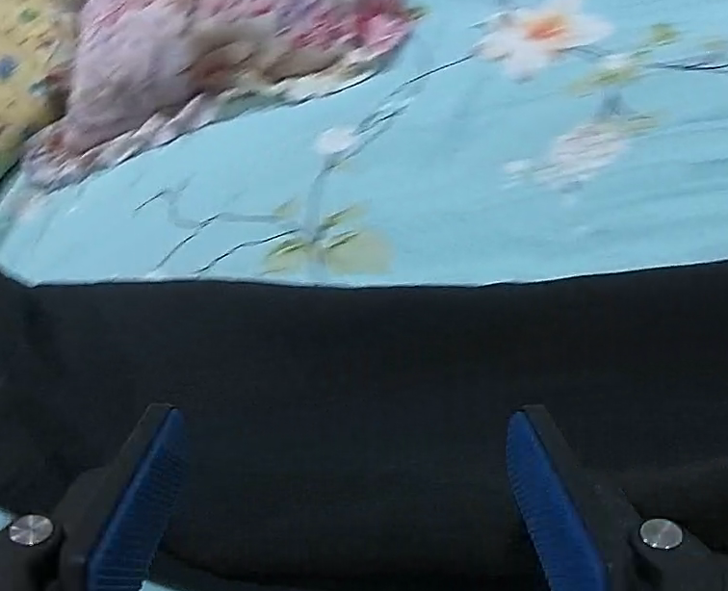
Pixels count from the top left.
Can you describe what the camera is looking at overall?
The view looks over a large piece of plain dark fabric lying on light blue cloth printed with flowers and branches. Some ruffled, patterned fabric is bunched up at the top left, next to a bit of yellow cloth. The gripper's two fingers reach in from the bottom of the view.
camera to the surface at (318, 75) distance pls
The depth is 485 millimeters.
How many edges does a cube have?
Twelve edges.
Depth of the spot seen at (448, 397) from the viewer?
212 millimeters or so.
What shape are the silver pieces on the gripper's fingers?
They are round, like small flat discs.
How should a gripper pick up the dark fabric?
Pinch an edge and lift gently.
